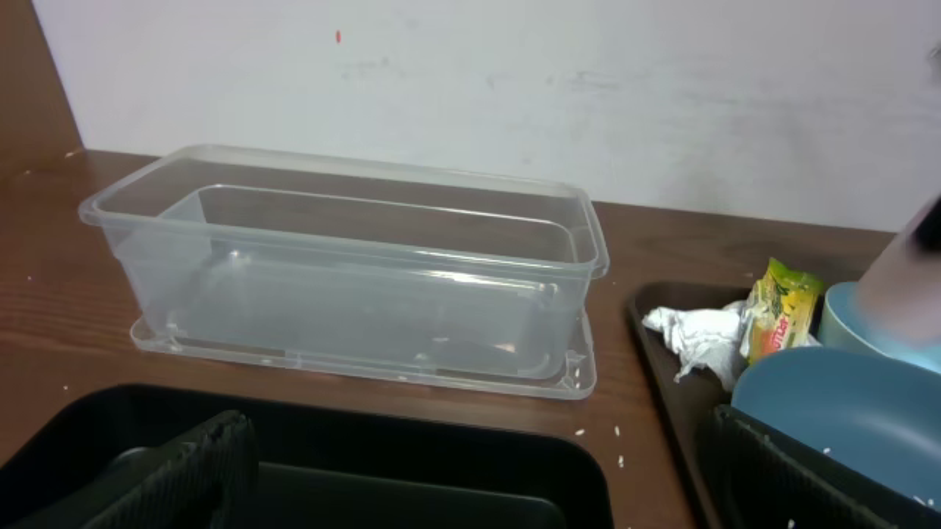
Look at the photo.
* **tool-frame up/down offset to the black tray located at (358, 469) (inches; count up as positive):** -6
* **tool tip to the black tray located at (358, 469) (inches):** 8
